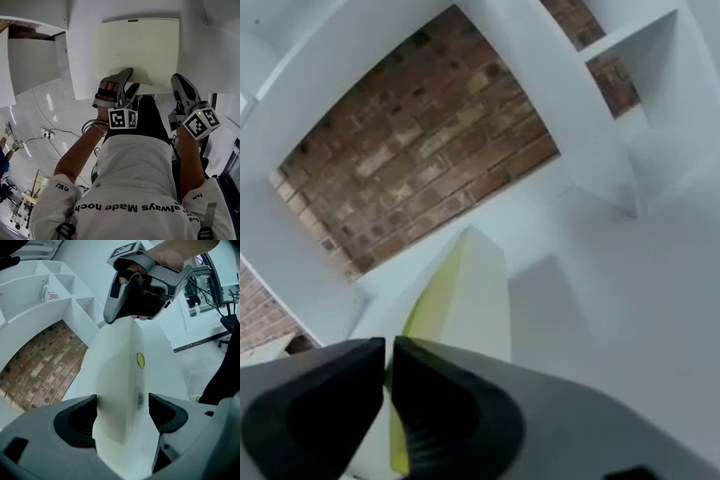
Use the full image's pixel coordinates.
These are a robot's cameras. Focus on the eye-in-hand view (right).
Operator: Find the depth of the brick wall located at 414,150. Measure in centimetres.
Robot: 55.7 centimetres.
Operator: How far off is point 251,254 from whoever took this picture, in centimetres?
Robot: 32.7 centimetres.
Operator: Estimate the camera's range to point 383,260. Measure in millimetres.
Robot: 684 millimetres.
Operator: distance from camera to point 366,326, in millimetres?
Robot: 535 millimetres.
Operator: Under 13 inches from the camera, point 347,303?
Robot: No.
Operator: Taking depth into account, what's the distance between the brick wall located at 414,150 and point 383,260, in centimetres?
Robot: 36.1 centimetres.
